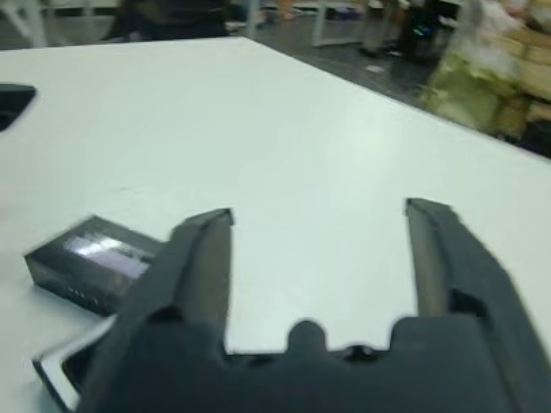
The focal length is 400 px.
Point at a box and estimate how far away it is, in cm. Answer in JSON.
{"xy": [94, 262], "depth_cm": 25.0}
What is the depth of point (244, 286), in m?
0.285
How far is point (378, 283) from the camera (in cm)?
30.5
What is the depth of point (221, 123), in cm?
50.5
